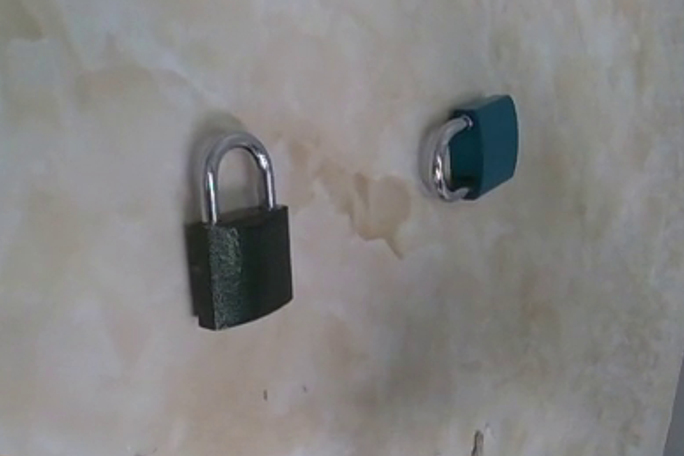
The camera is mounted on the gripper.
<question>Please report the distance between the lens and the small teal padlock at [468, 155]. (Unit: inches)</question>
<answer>Roughly 10.9 in.</answer>
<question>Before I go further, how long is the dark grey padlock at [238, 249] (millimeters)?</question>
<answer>Roughly 50 mm.</answer>
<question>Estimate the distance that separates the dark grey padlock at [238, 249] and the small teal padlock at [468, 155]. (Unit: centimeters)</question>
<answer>Roughly 13.6 cm.</answer>
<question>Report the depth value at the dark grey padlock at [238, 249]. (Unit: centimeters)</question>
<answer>Roughly 18.1 cm.</answer>
